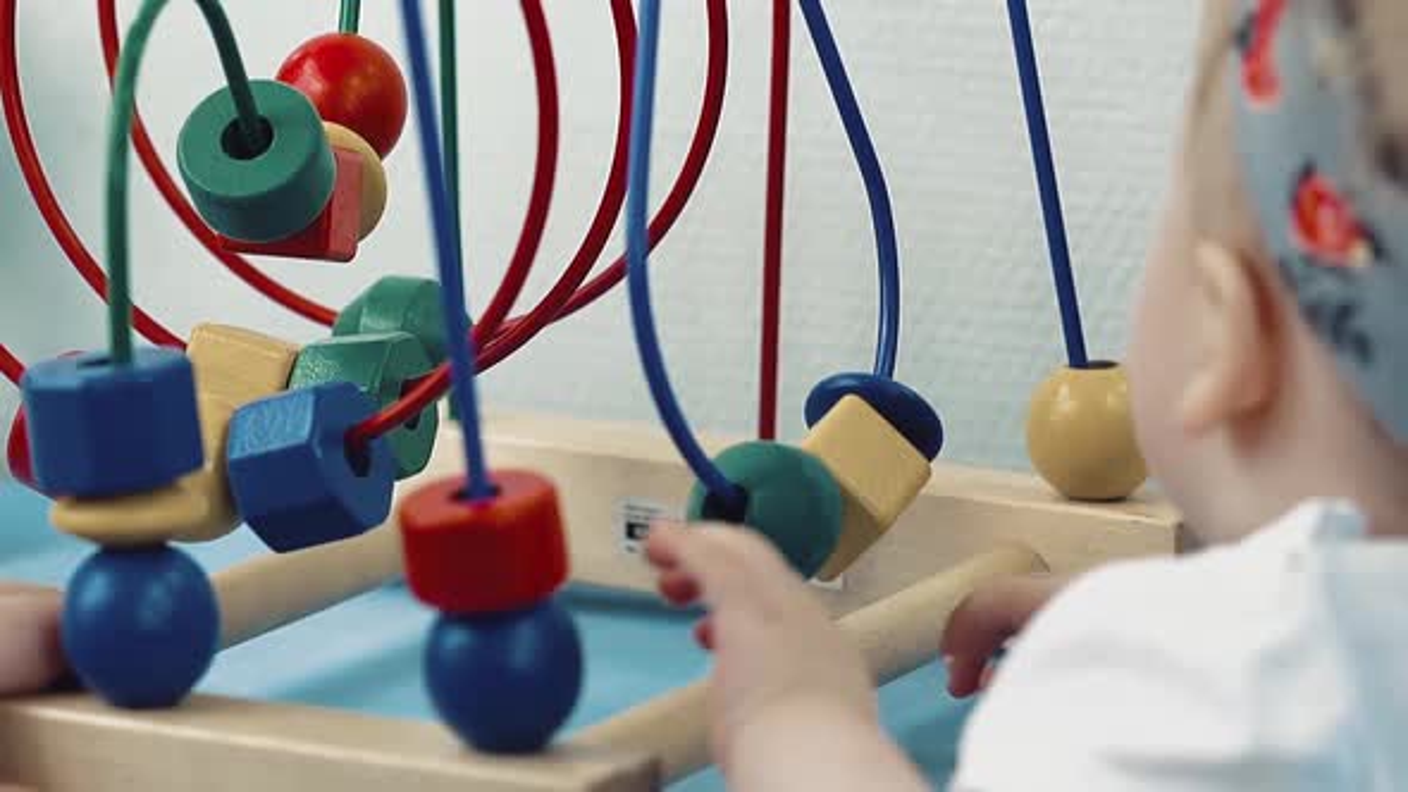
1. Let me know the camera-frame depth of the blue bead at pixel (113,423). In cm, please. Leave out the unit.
68.5
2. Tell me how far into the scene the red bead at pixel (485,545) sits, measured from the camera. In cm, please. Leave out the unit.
64.9
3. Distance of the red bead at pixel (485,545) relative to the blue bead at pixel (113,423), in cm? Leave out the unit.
8.4
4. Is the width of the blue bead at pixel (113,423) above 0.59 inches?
yes
